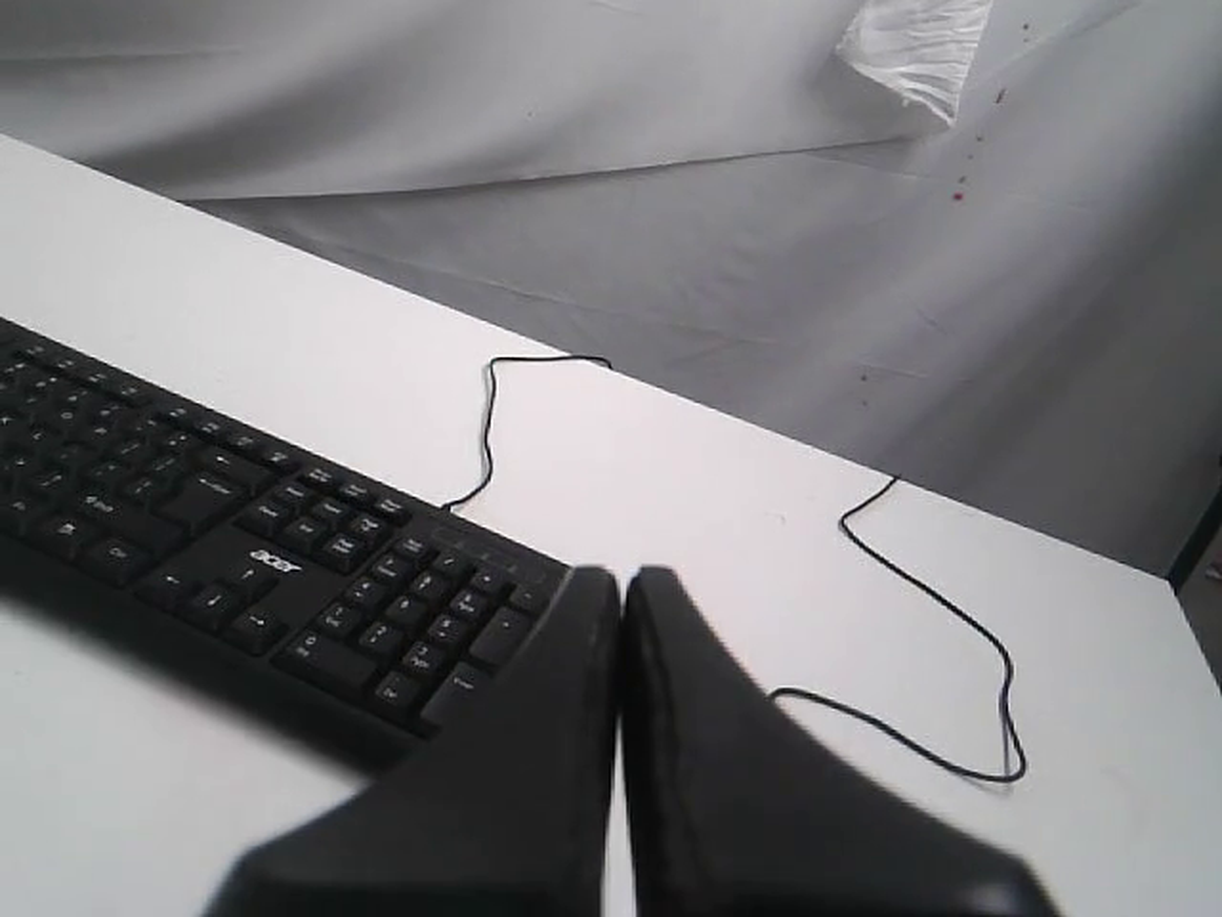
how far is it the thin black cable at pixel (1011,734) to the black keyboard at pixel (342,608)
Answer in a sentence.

That's roughly 0.322 m.

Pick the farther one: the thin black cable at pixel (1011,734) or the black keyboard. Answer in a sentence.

The thin black cable, it's more distant.

